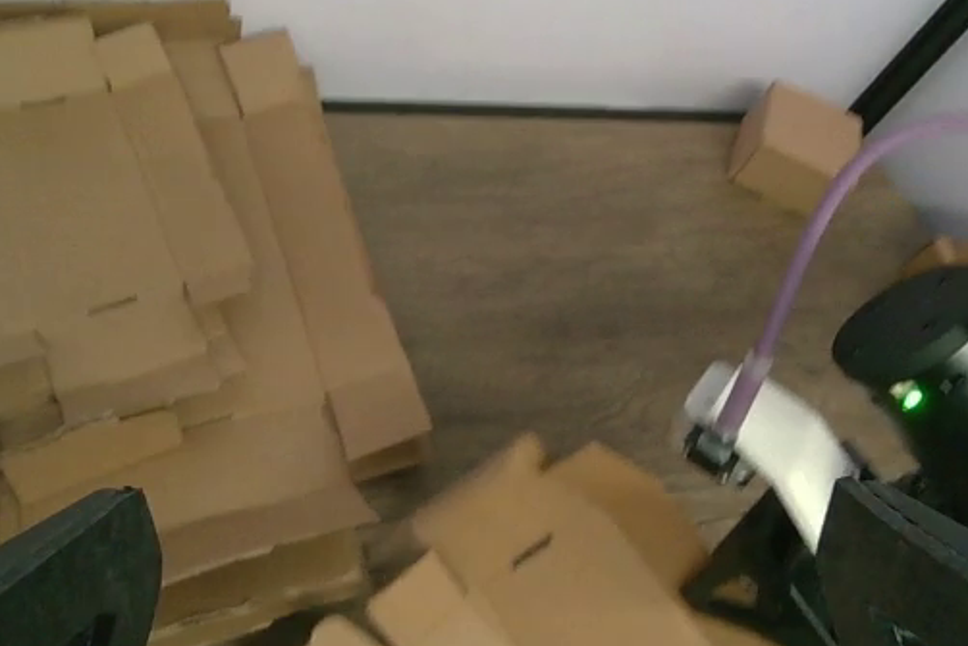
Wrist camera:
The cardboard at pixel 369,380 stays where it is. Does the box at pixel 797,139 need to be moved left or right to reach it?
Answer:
left
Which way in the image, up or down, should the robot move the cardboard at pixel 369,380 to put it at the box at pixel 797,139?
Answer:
up
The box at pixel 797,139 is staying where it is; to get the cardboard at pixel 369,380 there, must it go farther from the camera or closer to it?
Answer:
farther
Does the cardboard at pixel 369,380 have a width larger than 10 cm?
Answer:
nope
